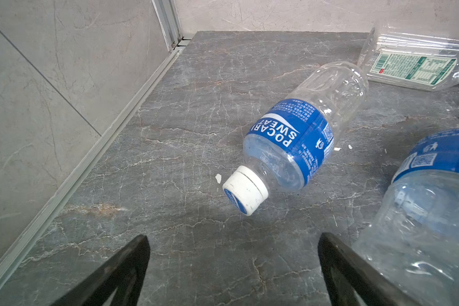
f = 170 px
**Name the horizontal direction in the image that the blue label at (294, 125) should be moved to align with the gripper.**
left

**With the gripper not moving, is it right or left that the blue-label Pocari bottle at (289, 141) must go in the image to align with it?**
left

